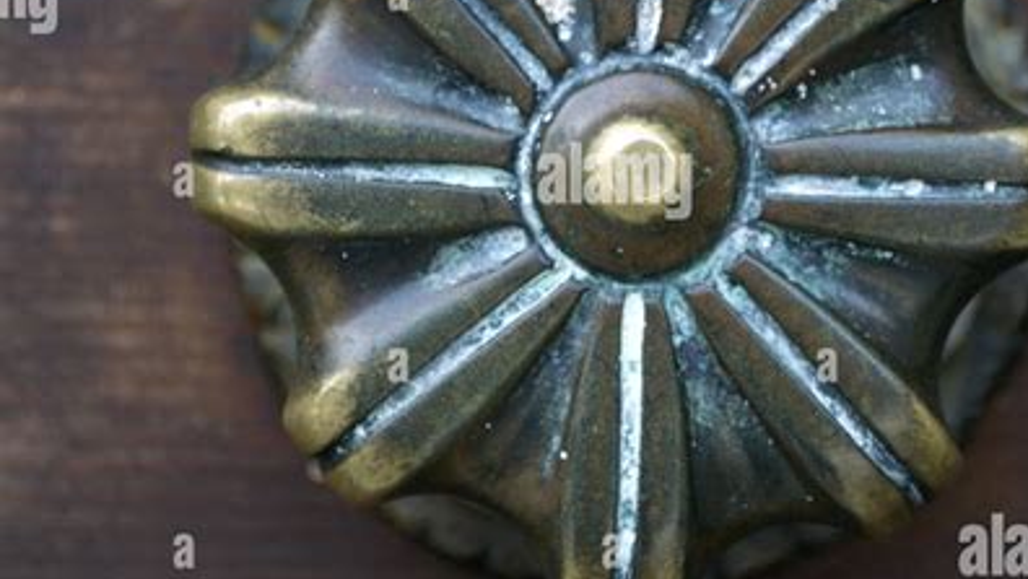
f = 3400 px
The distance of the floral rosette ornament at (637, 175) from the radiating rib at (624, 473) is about 29 mm.
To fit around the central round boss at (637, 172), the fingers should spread 19 mm.
